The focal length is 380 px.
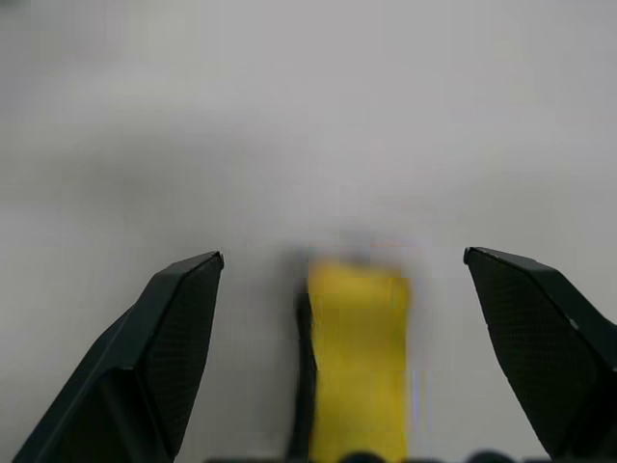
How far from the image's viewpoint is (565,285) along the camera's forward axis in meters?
0.073

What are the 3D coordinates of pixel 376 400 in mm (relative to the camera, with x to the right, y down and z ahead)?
(22, 51, 113)

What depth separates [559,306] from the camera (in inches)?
2.65

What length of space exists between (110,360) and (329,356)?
0.235 feet

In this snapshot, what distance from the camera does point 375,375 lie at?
0.115 meters

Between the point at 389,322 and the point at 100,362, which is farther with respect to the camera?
the point at 389,322

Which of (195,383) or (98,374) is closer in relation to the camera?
(98,374)

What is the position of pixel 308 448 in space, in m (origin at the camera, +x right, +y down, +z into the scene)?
(0.002, 0.067, 0.116)

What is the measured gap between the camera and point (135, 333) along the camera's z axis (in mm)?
64

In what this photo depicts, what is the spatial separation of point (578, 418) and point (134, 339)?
7.6 cm

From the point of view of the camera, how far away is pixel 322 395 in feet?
0.376

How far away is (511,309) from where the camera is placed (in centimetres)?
8.1

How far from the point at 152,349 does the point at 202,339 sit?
25mm

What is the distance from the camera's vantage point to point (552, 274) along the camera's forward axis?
3.00 inches

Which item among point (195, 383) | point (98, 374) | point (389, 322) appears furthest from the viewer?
point (389, 322)

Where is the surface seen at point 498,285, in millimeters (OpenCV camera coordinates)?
(45, 13, 88)

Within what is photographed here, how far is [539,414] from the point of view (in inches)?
2.85

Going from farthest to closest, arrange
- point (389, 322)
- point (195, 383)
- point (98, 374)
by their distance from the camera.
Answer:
point (389, 322), point (195, 383), point (98, 374)

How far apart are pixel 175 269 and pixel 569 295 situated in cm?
7.9

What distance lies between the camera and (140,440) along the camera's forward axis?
63 mm

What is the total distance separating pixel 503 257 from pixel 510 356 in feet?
0.074
